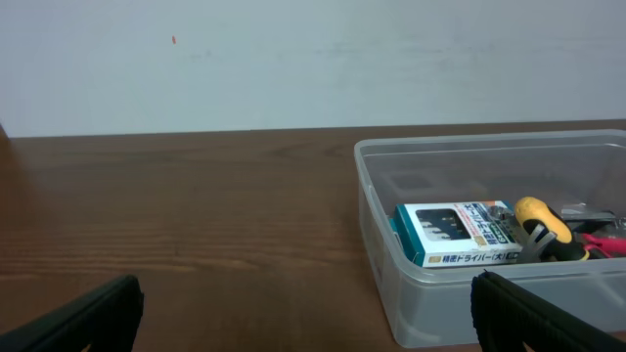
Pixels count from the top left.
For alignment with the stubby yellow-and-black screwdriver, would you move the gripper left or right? Right.
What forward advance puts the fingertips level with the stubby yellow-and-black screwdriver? 16.4 centimetres.
